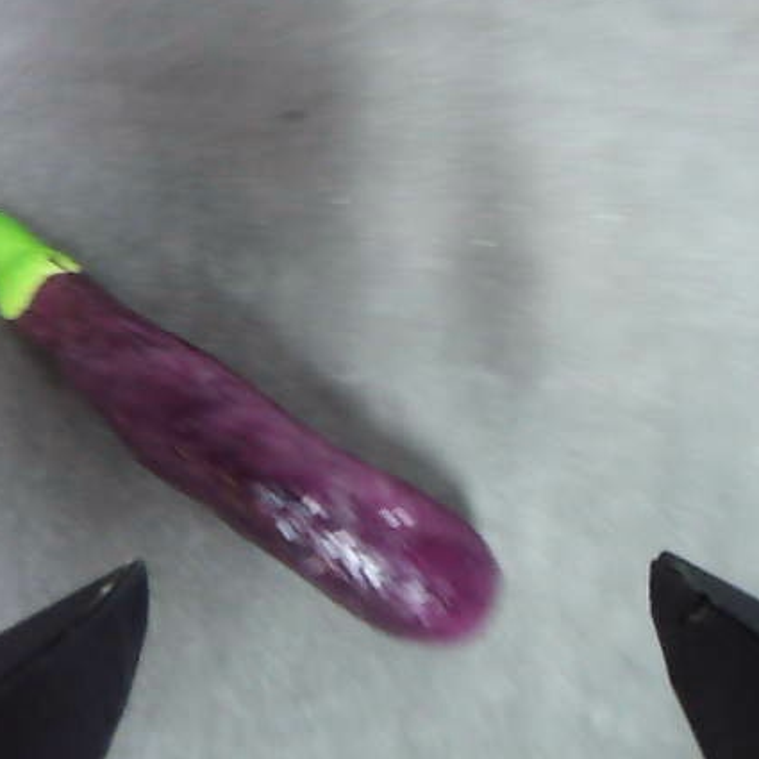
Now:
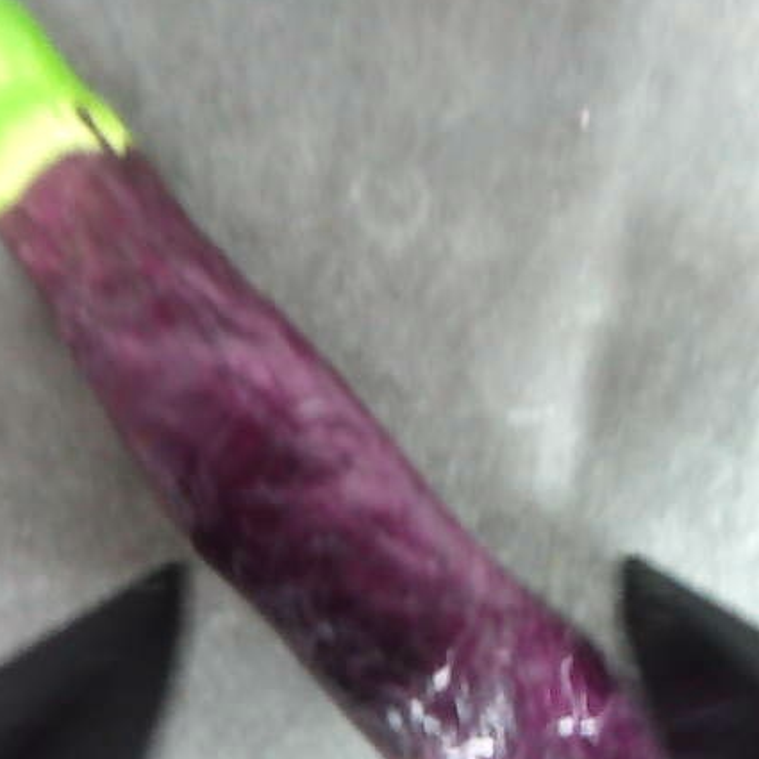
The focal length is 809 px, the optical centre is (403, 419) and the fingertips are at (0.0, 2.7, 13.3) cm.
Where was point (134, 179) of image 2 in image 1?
[86, 284]
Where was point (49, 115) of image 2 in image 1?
[34, 262]
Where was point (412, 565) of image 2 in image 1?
[279, 446]
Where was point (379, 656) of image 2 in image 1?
[271, 498]
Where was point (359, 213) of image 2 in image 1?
[221, 283]
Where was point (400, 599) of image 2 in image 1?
[275, 464]
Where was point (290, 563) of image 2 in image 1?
[209, 459]
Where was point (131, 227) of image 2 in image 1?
[88, 306]
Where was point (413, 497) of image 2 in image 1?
[275, 414]
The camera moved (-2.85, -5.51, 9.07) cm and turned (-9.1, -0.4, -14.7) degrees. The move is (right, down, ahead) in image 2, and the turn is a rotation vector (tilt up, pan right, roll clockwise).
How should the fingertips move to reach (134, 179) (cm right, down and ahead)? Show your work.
Match in image 1: (86, 284)
Lens distortion: small
Corrected for the turn = (86, 284) rotated by (9.1, 0.4, 14.7) degrees = (141, 69)
Shift in y = 69 - 179 = -110 px
Pixels from centre = 69 - 419 = -350 px
Depth = (focal length × move down - pixels from centre × move ahead) / shift = (809 × (-5.51) - (-350) × 9.07) / (-110) = (-4457.59 - (-3174.5)) / (-110) = -1283.09 / (-110) = 11.7 cm
Right of the camera = (x - centre x) × depth / focal length = (134 - 403) × 11.7 / 809 = -3.9 cm
Down from the camera = (y - centre y) × depth / focal length = (179 - 419) × 11.7 / 809 = -3.5 cm
From the fingertips = (right, down, depth) - fingertips = (-3.9, -3.5, 11.7) - (0.0, 2.7, 13.3) = (-3.9, -6.2, -1.6) cm
Between the fingers? no
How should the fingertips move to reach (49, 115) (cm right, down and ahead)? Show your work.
Match in image 1: (34, 262)
Lens distortion: small
Corrected for the turn = (34, 262) rotated by (9.1, 0.4, 14.7) degrees = (92, 31)
Shift in y = 31 - 115 = -84 px
Pixels from centre = 31 - 419 = -388 px
Depth = (focal length × move down - pixels from centre × move ahead) / shift = (809 × (-5.51) - (-388) × 9.07) / (-84) = (-4457.59 - (-3519.16)) / (-84) = -938.43 / (-84) = 11.2 cm
Right of the camera = (x - centre x) × depth / focal length = (49 - 403) × 11.2 / 809 = -4.9 cm
Down from the camera = (y - centre y) × depth / focal length = (115 - 419) × 11.2 / 809 = -4.2 cm
From the fingertips = (right, down, depth) - fingertips = (-4.9, -4.2, 11.2) - (0.0, 2.7, 13.3) = (-4.9, -6.9, -2.1) cm
Between the fingers? no
